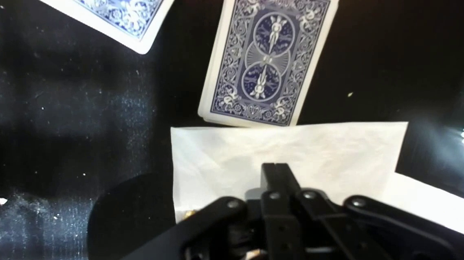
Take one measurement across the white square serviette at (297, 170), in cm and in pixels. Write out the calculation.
Actual size ~ 16.4 cm
Edges: (173, 174), (394, 167)
Size in pixels = sqrt((394 - 173)**2 + (174 - 167)**2) = 221 px
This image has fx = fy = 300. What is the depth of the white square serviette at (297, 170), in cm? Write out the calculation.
Distance = focal length * actual size / size in pixels = 300 * 16.4 / 221 = 22.3 cm
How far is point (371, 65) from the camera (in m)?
0.196
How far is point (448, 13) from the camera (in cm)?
18.9
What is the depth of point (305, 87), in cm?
19.7
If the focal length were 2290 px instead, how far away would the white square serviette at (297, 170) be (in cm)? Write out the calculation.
Distance = focal length * actual size / size in pixels = 2290 * 16.4 / 221 = 169.9 cm
